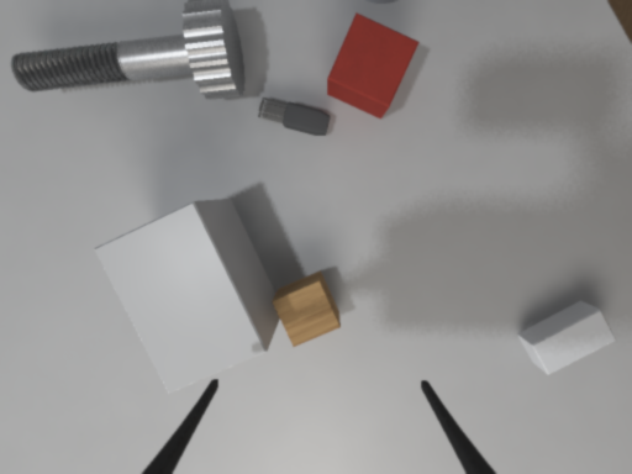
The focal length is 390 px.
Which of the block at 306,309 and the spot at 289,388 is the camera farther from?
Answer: The spot at 289,388
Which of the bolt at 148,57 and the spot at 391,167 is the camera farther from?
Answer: The spot at 391,167
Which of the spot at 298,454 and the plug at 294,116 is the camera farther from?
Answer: The spot at 298,454
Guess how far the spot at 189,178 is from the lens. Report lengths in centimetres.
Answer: 24.1 centimeters
